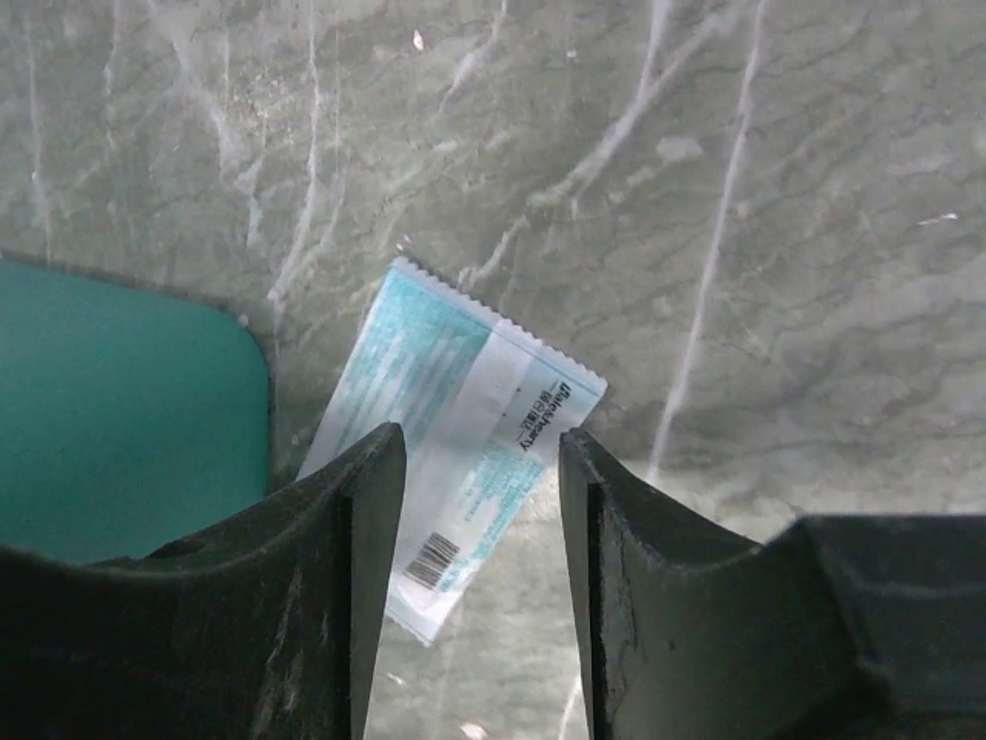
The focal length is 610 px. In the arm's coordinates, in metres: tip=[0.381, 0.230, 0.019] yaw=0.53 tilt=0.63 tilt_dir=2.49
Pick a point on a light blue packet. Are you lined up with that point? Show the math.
Light blue packet: pixel (484, 400)
Where the gripper would land, going straight down: (498, 425)
Gap right in the image ≈ -0.003 m
Gap up in the image ≈ 0.006 m
Image right, in the arm's axes = (cos(yaw), sin(yaw)) = (cos(0.53), sin(0.53)) = (0.863, 0.506)
Image up, in the arm's axes = (-sin(yaw), cos(yaw)) = (-0.506, 0.863)
Move = gap right · image right + gap up · image up = -0.003 · (0.863, 0.506) + 0.006 · (-0.506, 0.863) = (-0.006, 0.004) m
New position = tip + move = (0.381, 0.230) + (-0.006, 0.004) = (0.375, 0.234) m
Distance to move = √((-0.006)² + 0.004²) = 0.007 m
Lined up (within 0.02 m)? 0.007 < 0.02, so yes
